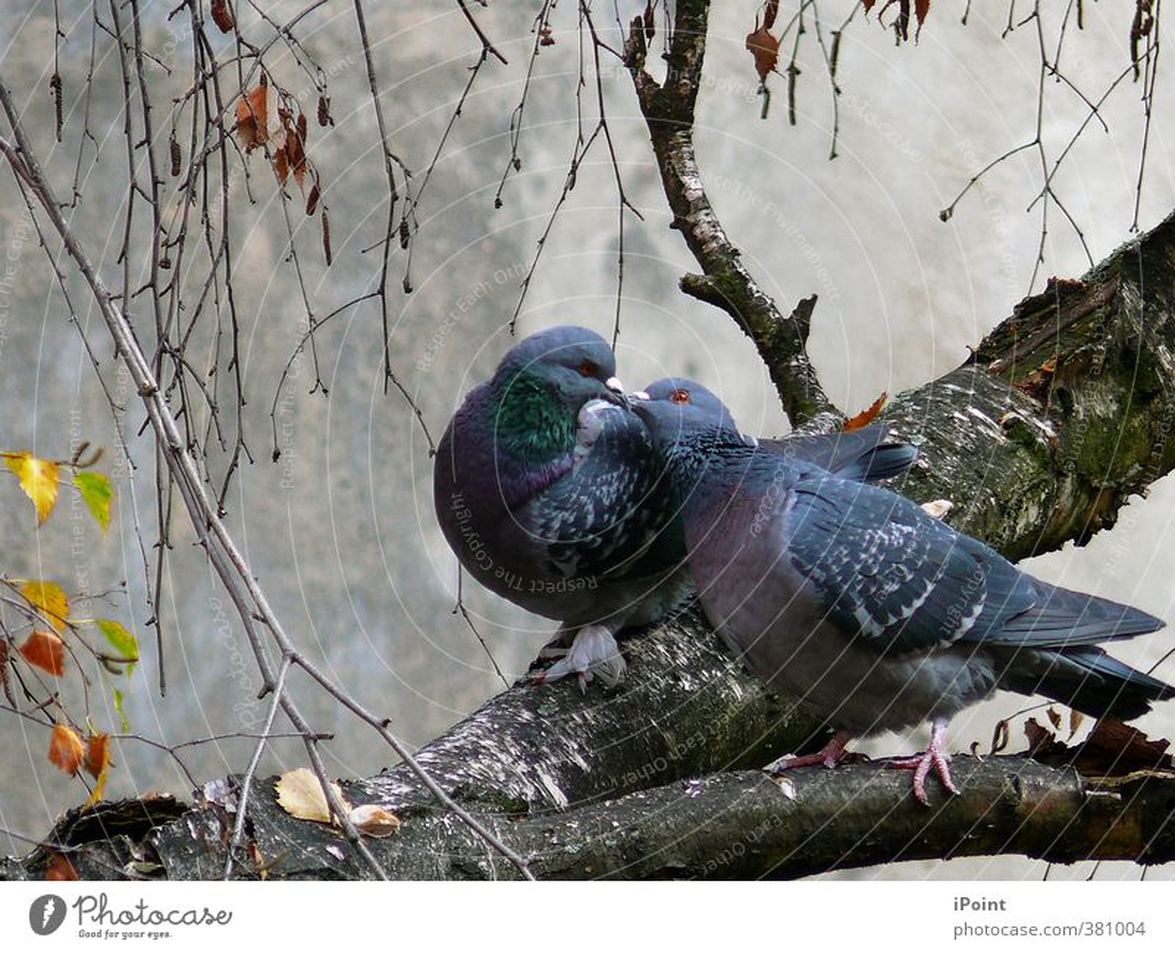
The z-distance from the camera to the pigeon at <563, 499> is nine hundred seventy-one millimetres.
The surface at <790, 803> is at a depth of eight hundred eleven millimetres.
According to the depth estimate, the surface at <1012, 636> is eight hundred sixty-seven millimetres from the camera.
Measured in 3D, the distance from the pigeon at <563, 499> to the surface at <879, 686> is one hundred ninety-three millimetres.
